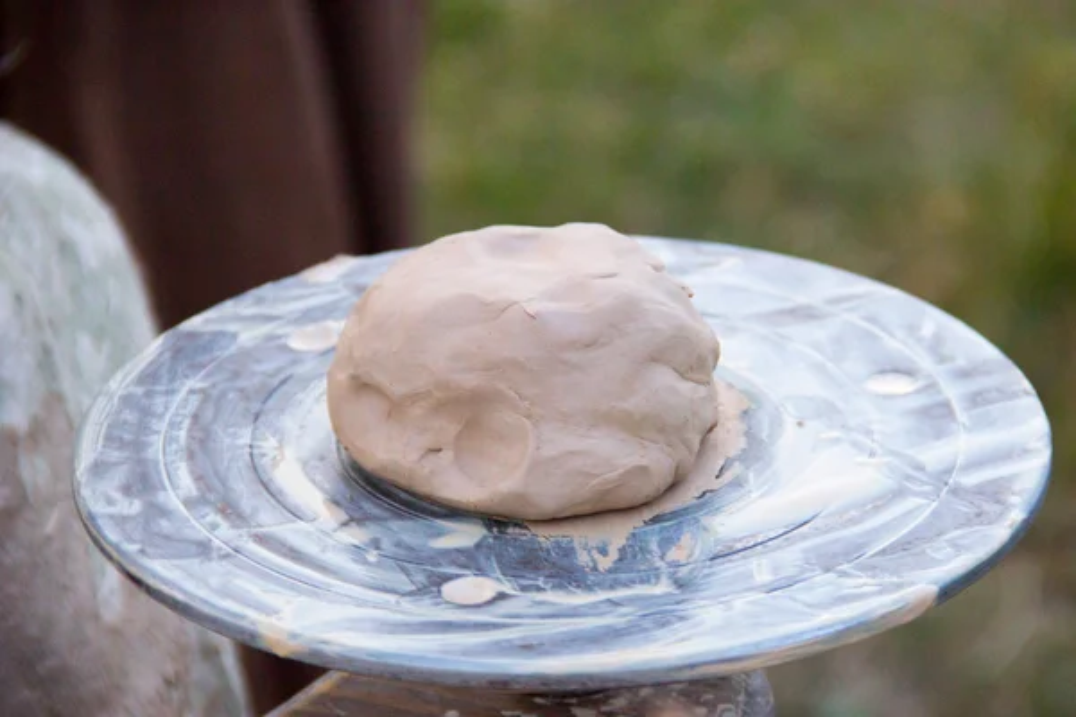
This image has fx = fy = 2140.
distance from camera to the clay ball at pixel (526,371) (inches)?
Estimated at 26.5 in.
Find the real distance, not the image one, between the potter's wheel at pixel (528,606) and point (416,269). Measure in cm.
Straight line: 14.5 cm.
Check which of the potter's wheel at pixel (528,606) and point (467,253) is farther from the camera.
I think point (467,253).
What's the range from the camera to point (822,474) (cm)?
Looks like 67.9 cm.
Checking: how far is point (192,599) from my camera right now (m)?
Maybe 0.606 m.
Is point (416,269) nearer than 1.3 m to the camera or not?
Yep
